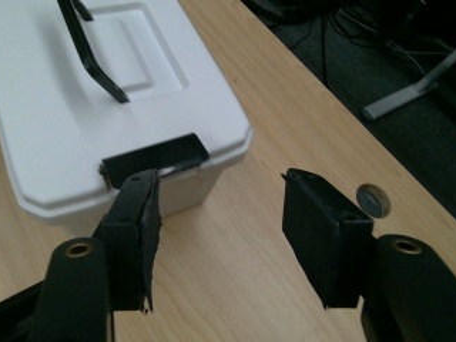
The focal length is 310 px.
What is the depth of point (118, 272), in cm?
7.1
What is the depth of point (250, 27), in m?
0.521
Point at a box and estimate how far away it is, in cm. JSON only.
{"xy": [110, 86], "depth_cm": 21.2}
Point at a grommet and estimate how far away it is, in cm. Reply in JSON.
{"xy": [371, 200], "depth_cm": 41.2}
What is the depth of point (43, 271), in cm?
30.4
